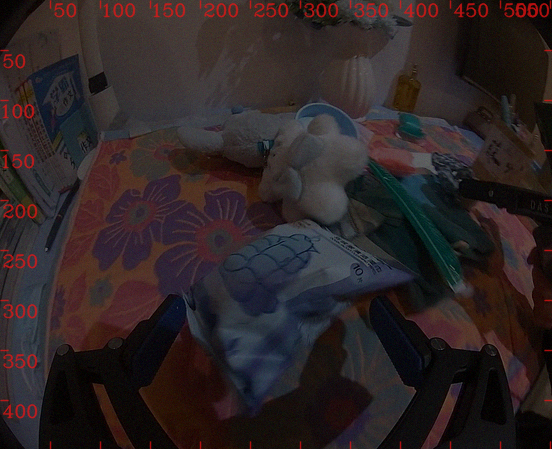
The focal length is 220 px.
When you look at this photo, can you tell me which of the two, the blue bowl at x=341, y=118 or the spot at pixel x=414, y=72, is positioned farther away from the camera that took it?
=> Of the blue bowl at x=341, y=118 and the spot at pixel x=414, y=72, the camera is farther from the spot at pixel x=414, y=72.
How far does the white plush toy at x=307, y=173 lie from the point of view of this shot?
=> The distance from the camera to the white plush toy at x=307, y=173 comes out to 0.135 meters.
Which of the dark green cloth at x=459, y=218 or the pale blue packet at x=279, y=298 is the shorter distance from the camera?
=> Looking at the dark green cloth at x=459, y=218 and the pale blue packet at x=279, y=298, the camera sits closer to the pale blue packet.
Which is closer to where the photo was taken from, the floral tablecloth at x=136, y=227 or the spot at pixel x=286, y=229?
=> In the comparison between the floral tablecloth at x=136, y=227 and the spot at pixel x=286, y=229, the closer to the camera is the spot at pixel x=286, y=229.
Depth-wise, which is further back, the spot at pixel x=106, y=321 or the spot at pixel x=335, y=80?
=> In this photo, of the spot at pixel x=106, y=321 and the spot at pixel x=335, y=80, the more distant one is the spot at pixel x=335, y=80.
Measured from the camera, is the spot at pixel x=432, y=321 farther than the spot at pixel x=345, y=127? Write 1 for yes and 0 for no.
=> 0
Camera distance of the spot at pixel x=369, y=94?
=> The spot at pixel x=369, y=94 sits 0.279 meters from the camera.
